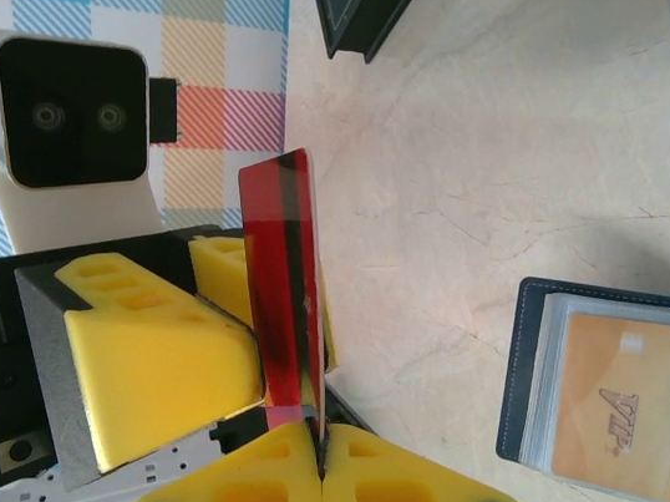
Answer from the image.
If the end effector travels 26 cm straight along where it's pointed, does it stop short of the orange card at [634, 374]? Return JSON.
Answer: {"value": false}
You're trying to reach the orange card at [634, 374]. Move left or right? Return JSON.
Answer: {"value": "right"}
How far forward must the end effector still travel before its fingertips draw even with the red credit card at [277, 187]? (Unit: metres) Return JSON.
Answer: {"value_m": 0.017}
